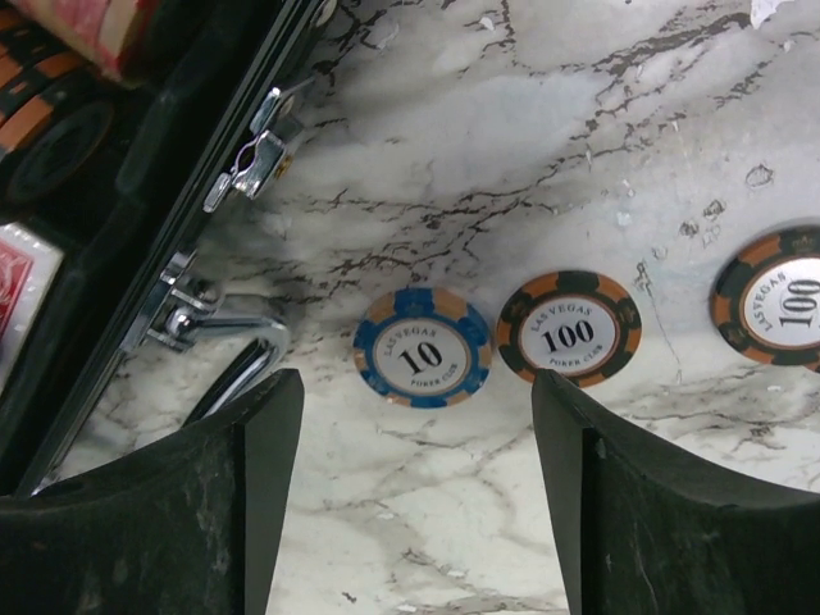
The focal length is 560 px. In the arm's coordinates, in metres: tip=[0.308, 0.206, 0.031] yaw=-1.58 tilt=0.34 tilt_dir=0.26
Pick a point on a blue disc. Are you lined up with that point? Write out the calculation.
Blue disc: pixel (422, 342)
Going straight down, the gripper lands at: (425, 349)
Gap right in the picture ≈ -0.001 m
Gap up in the picture ≈ 0.002 m
Picture right, in the arm's axes = (cos(yaw), sin(yaw)) = (cos(-1.58), sin(-1.58)) = (-0.009, -1.000)
Picture up, in the arm's axes = (-sin(yaw), cos(yaw)) = (1.000, -0.009)
Move = gap right × picture right + gap up × picture up = -0.001 × (-0.009, -1.000) + 0.002 × (1.000, -0.009) = (0.002, 0.001) m
Goal = tip + move = (0.308, 0.206) + (0.002, 0.001) = (0.310, 0.207) m
Distance to move = √(0.002² + 0.001²) = 0.002 m
Lined up (within 0.02 m)? 0.002 < 0.02, so yes
